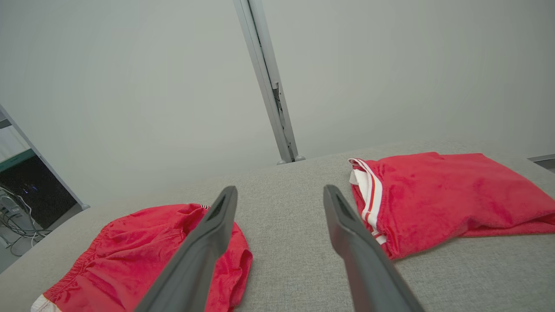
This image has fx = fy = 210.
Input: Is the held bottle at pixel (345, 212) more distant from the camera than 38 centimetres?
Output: not in this picture
